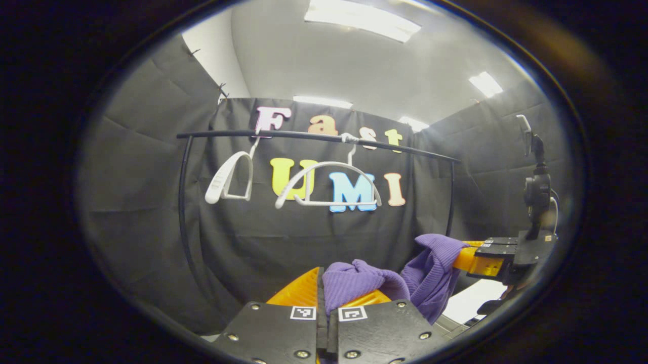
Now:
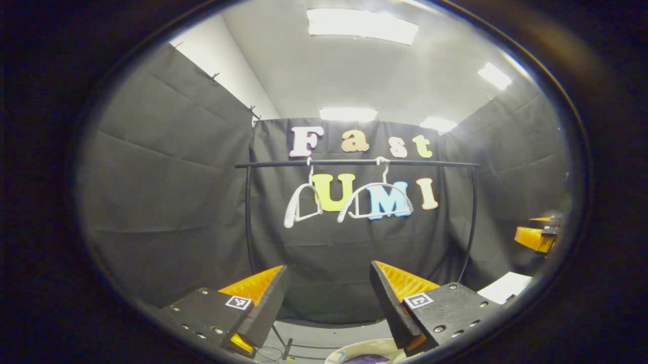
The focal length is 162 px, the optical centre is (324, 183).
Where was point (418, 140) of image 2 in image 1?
[391, 134]
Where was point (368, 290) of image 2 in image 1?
hidden
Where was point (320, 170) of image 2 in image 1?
[281, 154]
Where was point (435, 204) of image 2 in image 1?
[402, 201]
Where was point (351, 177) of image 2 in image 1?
[313, 163]
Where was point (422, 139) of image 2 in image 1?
[395, 134]
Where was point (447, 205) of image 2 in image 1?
[415, 203]
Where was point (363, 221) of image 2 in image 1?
[324, 213]
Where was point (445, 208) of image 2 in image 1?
[413, 206]
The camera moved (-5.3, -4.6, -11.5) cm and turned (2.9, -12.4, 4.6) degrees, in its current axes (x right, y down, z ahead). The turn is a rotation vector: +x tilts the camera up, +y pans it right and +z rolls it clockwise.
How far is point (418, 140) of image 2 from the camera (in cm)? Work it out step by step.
Match in image 1: (391, 134)
Lens distortion: too large to triangulate
Depth: about 121.8 cm
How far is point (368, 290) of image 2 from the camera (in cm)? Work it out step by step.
Match in image 1: hidden, so can't triangulate
Depth: about 89.5 cm
